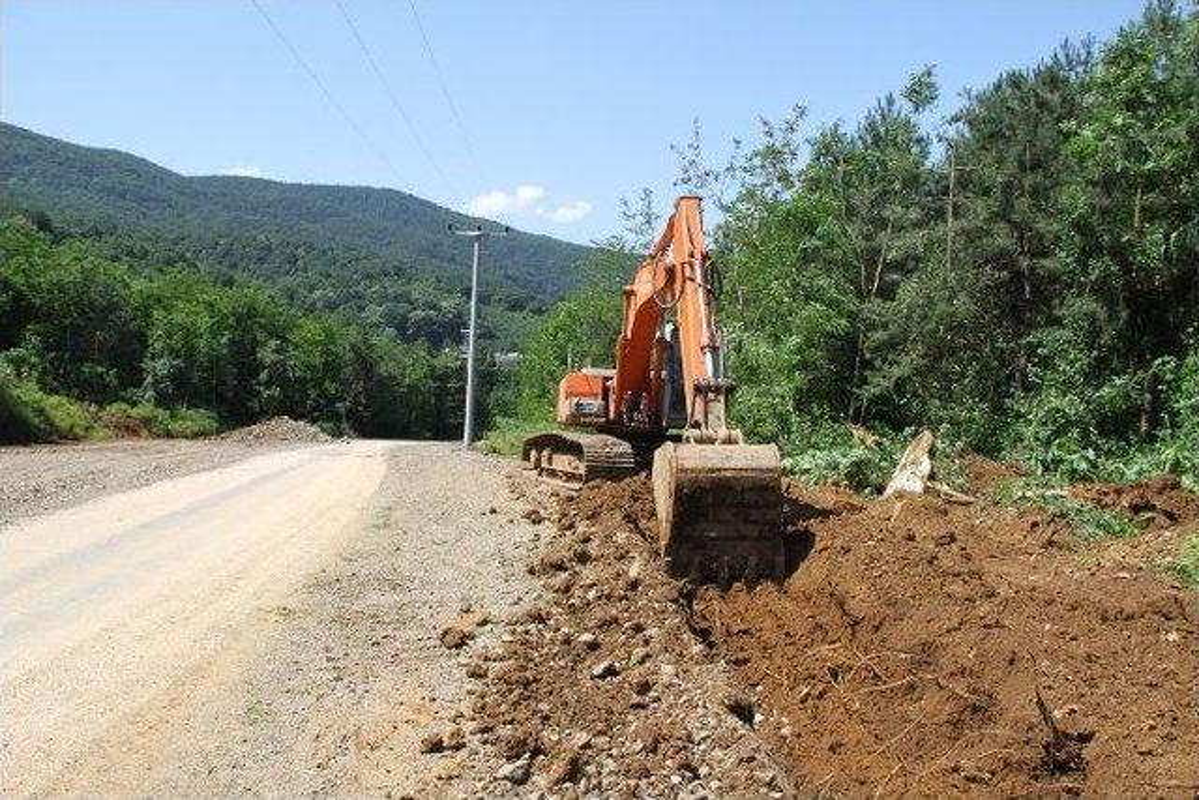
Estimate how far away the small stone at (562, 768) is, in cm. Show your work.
Edge pixels: (574, 751), (550, 787)
True size ≈ 21.1 cm
Apparent size = √((574 − 550)² + (787 − 751)²) = 43 px
Focal length ≈ 1110 px
Depth = focal length × true size / apparent size = 1110 × 21.1 / 43 = 544.7 cm
